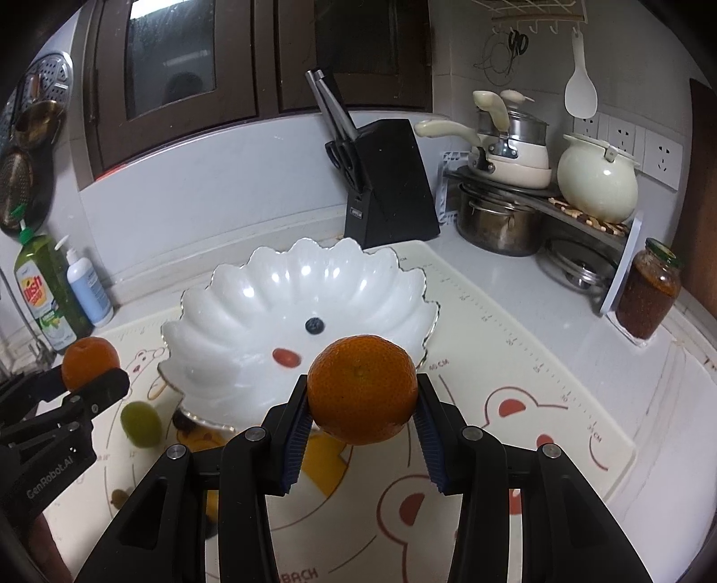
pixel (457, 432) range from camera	0.075 meters
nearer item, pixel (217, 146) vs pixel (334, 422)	Pixel (334, 422)
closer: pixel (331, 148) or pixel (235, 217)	Pixel (331, 148)
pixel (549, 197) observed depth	0.372 meters
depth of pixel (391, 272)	0.327 meters
